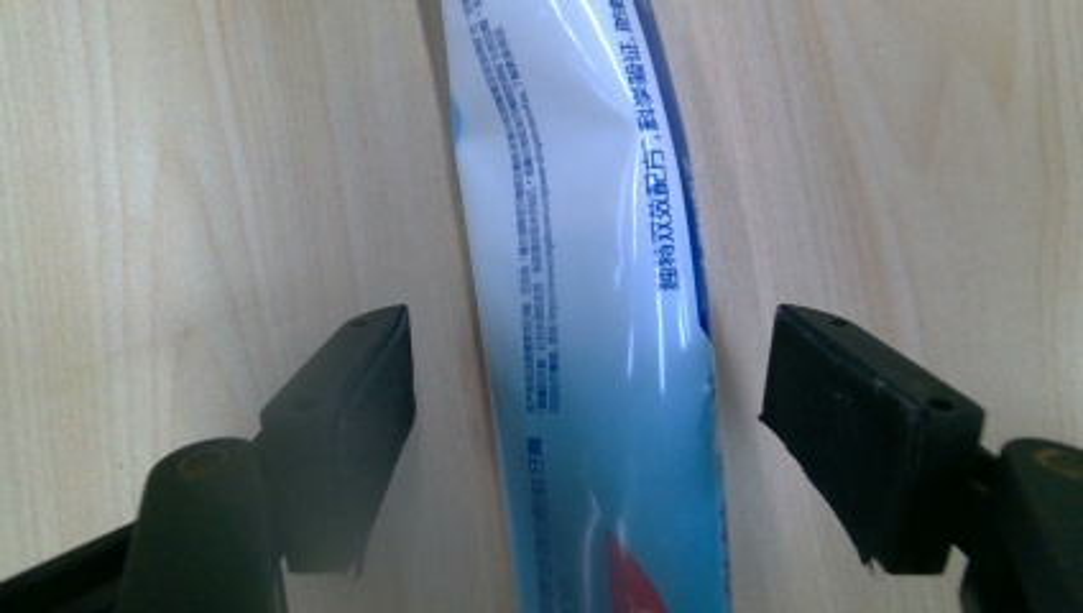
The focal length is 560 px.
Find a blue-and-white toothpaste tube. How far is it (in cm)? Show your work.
Pixel: (570, 139)
Edges: (481, 319), (703, 289)
Span in pixels = √((703 − 481)² + (319 − 289)²) = 224 px
True span ≈ 3.9 cm
Distance = focal length × true span ÷ span in pixels = 560 × 3.9 ÷ 224 = 9.8 cm
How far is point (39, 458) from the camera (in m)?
0.122
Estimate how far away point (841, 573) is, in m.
0.126
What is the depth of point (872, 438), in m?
0.072
